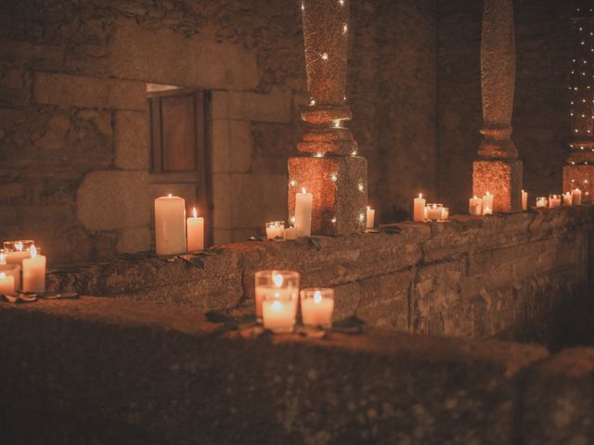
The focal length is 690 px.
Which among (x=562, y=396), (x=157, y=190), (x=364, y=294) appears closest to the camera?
(x=562, y=396)

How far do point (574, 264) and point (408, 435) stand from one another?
5435 millimetres

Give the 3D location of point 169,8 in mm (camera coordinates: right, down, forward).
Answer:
(-992, -1663, 5348)

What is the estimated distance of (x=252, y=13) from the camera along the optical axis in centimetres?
599

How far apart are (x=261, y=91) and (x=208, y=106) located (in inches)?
21.4

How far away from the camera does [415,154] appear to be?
27.5 ft

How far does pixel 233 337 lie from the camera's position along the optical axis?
5.68 feet

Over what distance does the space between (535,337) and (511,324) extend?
0.37 meters

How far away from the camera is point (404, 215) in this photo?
8125 millimetres

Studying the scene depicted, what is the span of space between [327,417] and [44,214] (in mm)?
3512

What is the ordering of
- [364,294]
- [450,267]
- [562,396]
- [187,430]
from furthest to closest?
[450,267] > [364,294] > [187,430] > [562,396]

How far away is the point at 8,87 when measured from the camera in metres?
4.36

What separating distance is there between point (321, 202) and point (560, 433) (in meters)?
2.70

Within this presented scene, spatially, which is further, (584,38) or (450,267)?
(584,38)

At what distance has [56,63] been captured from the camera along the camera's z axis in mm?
4617

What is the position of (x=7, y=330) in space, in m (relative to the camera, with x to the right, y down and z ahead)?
(-0.87, 0.32, 2.06)

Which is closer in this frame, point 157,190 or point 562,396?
point 562,396

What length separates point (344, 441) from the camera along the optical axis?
1607 mm

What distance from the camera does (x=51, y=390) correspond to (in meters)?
1.99

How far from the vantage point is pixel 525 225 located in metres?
5.61

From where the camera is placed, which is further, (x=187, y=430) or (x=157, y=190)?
(x=157, y=190)

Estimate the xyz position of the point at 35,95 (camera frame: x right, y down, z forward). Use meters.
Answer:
(-1.71, -0.84, 4.51)

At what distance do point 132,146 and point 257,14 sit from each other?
5.78 feet
